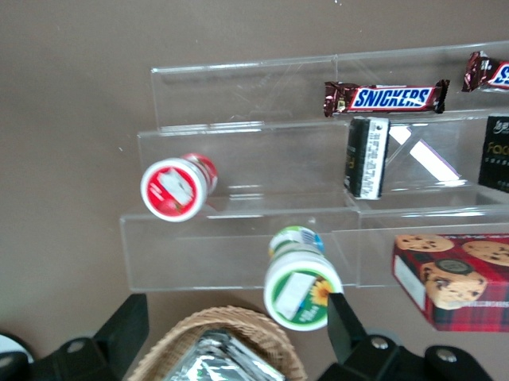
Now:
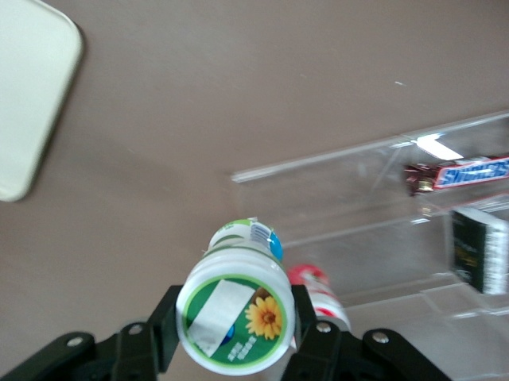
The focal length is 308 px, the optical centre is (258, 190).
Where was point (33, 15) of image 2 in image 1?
out of view
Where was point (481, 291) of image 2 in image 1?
[358, 195]
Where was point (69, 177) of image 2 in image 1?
out of view
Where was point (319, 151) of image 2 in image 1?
[245, 57]
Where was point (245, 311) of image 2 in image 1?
moved
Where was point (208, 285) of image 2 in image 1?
moved
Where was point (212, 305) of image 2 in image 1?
moved
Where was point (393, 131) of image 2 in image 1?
[323, 50]
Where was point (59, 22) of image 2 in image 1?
out of view
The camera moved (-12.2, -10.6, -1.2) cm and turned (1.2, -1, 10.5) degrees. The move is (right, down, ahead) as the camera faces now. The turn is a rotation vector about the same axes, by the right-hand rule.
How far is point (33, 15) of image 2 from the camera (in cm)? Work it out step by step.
Same point in image 1: out of view, so can't triangulate
Estimated depth ≈ 38.6 cm
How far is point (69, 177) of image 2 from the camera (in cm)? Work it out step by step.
Same point in image 1: out of view, so can't triangulate
Estimated depth ≈ 42.7 cm
